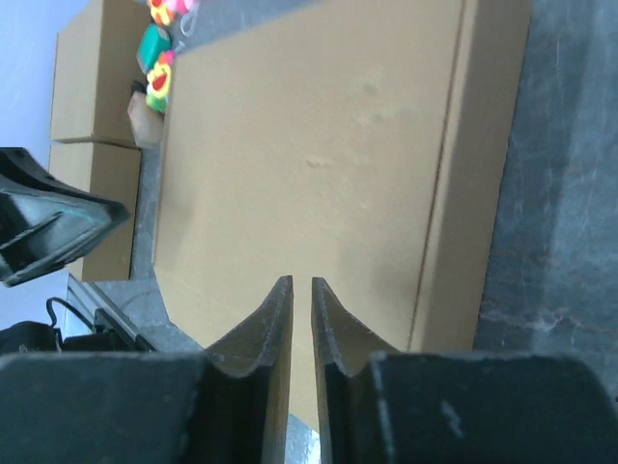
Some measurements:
Compared to the point at (309, 327), how much farther from the lens is the point at (156, 18)? [centimeters] Number only.

27.2

Is it the point at (153, 143) or the point at (334, 109) that's farther from the camera?

point at (153, 143)

How far does the point at (334, 109) sit from the point at (318, 102)? [centimeters] Number only.

1.3

I want to know how far the point at (427, 85) is from the point at (156, 18). [centimeters] Number only.

44.5

How far does the point at (153, 143) sit from the point at (309, 327)? [centimeters] Number only.

35.6

Would you say the point at (427, 85) lies more than 8.9 centimetres from where the camera is?

yes

